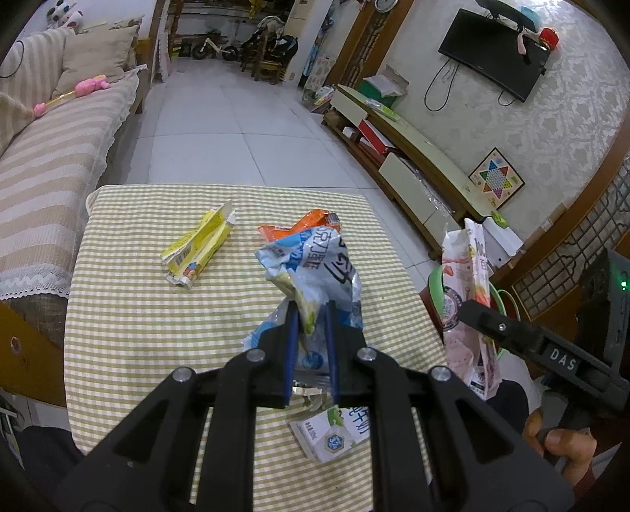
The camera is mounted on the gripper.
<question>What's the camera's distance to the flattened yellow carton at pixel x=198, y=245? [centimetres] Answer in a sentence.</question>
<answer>From where the picture was taken, the flattened yellow carton at pixel x=198, y=245 is about 28.0 cm away.</answer>
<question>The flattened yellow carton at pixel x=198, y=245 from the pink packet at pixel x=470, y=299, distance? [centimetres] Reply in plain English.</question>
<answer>Straight-line distance, the flattened yellow carton at pixel x=198, y=245 to the pink packet at pixel x=470, y=299: 29.6 cm.</answer>
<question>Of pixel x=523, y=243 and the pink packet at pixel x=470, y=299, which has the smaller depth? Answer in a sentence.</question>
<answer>Between pixel x=523, y=243 and the pink packet at pixel x=470, y=299, the lens is nearest to the pink packet at pixel x=470, y=299.</answer>
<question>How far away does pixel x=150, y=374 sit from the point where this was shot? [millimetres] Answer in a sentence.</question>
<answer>From the lens, pixel x=150, y=374 is about 186 mm away.</answer>
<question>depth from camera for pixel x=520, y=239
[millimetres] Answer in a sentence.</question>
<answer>From where the picture was taken, pixel x=520, y=239 is about 1085 mm away.</answer>
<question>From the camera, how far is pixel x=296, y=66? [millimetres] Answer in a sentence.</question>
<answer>In camera coordinates, pixel x=296, y=66 has a depth of 2447 mm.</answer>
